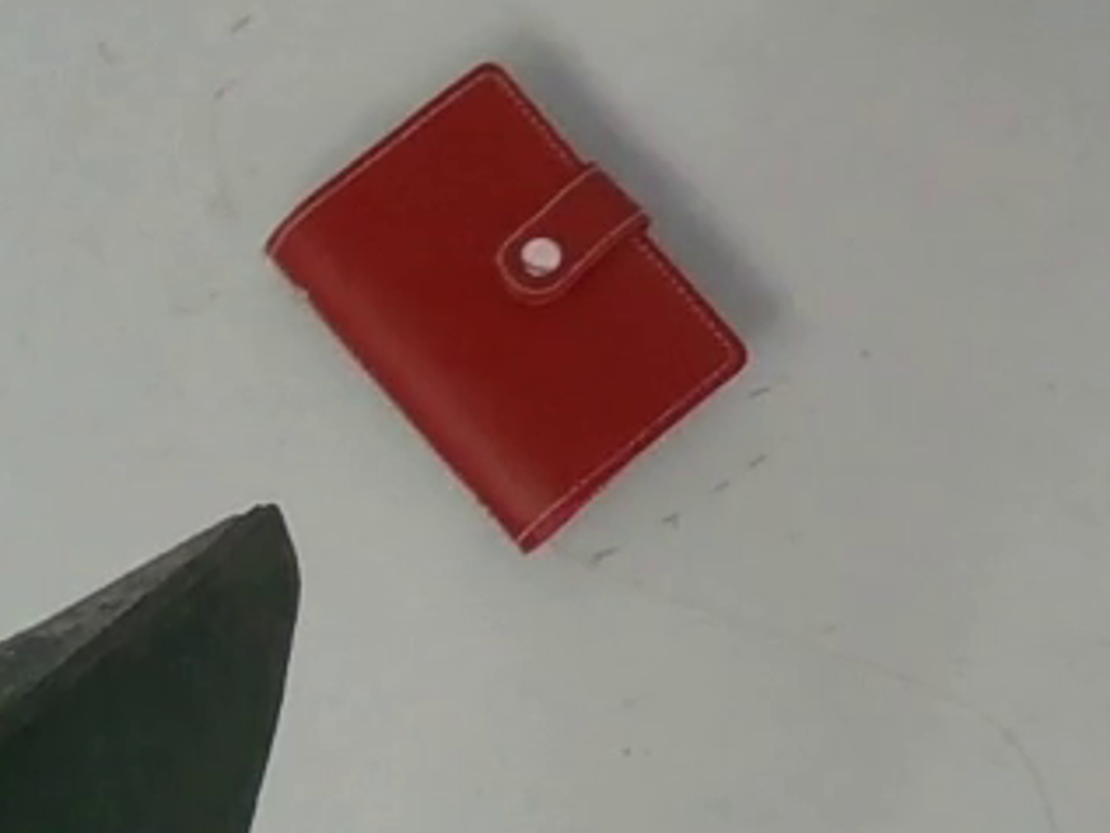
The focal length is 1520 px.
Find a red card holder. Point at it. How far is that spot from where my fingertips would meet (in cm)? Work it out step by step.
Where the fingertips would meet: pixel (711, 550), depth: about 14.9 cm
Red card holder: pixel (512, 299), depth: about 37.9 cm
Ahead = object depth - fingertip depth = 37.9 - 14.9 = 23.0 cm
Right of the fingertips: about -5.2 cm
Down from the fingertips: about -3.7 cm
Distance = sqrt(ahead^2 + right^2 + down^2) = sqrt(23.0^2 + (-5.2)^2 + (-3.7)^2) = 23.9 cm
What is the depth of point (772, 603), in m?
0.388
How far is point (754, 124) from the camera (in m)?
0.413
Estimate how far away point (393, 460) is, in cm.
39.2
